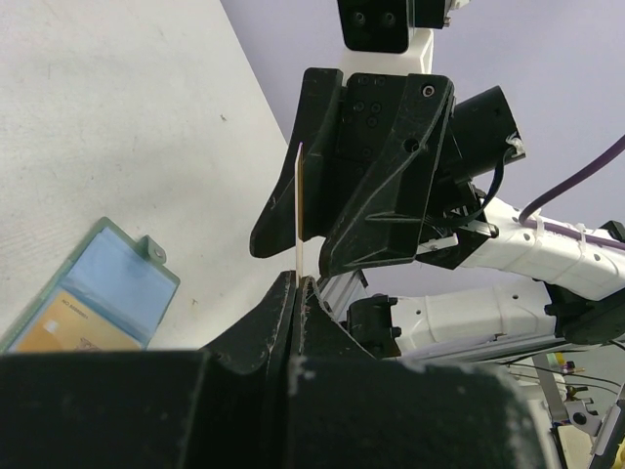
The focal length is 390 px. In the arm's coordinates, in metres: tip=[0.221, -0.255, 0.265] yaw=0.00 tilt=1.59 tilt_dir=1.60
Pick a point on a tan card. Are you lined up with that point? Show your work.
Tan card: at (63, 326)
Where the gripper would land if lowered straight down: left of the picture
Gap right in the picture ≈ 0.017 m
Gap up in the picture ≈ 0.056 m
Picture right, in the arm's axes = (cos(yaw), sin(yaw)) = (cos(0.00), sin(0.00)) = (1.000, 0.000)
Picture up, in the arm's axes = (-sin(yaw), cos(yaw)) = (0.000, 1.000)
Move = gap right · picture right + gap up · picture up = 0.017 · (1.000, 0.000) + 0.056 · (0.000, 1.000) = (0.017, 0.056) m
Goal = tip + move = (0.221, -0.255) + (0.017, 0.056) = (0.238, -0.199) m
Distance to move = √(0.017² + 0.056²) = 0.059 m
Lined up (within 0.02 m)? 0.059 ≥ 0.02, so no
